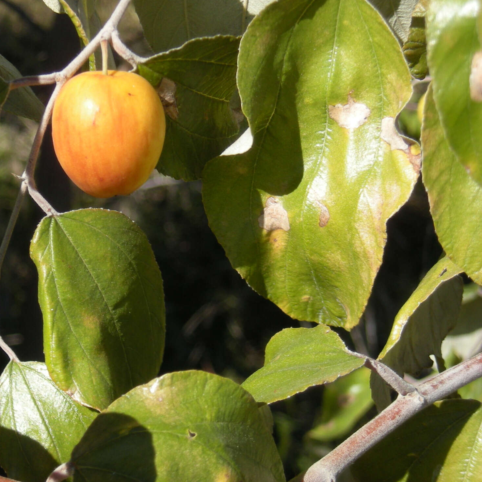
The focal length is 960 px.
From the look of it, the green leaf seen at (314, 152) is 7 inches from the camera.
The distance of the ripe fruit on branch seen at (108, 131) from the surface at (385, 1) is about 3 inches.
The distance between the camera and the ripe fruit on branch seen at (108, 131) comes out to 7 inches.
